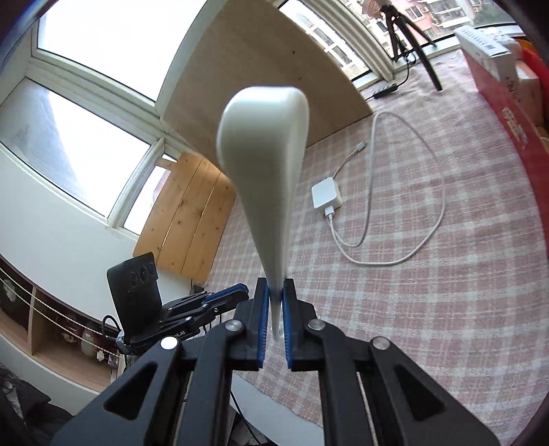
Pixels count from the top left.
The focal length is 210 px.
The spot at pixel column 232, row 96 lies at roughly 0.467 m from the camera.
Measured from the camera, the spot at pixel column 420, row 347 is 0.154 m away.
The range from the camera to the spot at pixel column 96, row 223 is 0.519 m.
